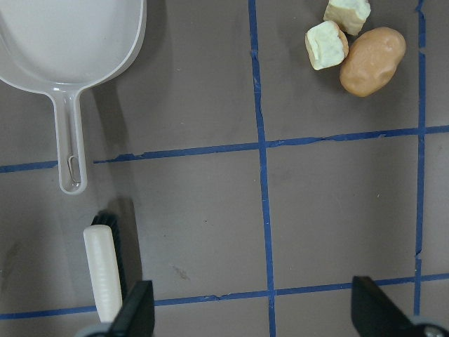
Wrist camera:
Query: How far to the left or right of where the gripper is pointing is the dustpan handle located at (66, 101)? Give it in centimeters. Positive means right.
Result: -21.4
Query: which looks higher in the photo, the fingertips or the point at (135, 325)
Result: The fingertips
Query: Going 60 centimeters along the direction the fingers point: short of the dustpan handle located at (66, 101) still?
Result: No
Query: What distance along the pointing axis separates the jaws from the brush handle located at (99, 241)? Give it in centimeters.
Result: 27.9
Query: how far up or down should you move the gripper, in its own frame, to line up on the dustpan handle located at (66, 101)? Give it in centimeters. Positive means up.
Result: 11.4
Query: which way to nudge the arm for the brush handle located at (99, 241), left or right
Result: left
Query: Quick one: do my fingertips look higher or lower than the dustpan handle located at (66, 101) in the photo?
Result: Lower
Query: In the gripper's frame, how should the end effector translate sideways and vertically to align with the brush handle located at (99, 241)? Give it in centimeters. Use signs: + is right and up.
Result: -18.6, -7.4
